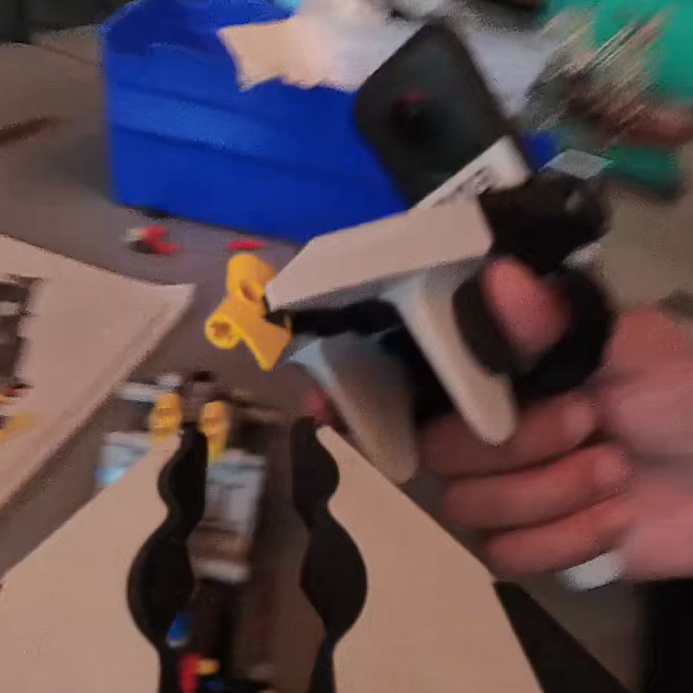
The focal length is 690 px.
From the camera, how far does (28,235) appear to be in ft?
1.430

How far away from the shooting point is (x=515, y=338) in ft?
0.633

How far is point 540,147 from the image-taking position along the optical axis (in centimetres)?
55.8

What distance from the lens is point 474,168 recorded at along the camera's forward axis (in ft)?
0.932

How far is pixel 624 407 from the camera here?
0.223m

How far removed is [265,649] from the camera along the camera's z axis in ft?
0.738

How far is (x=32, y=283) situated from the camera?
1.272 ft

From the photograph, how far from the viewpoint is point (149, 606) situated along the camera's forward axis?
0.085 m
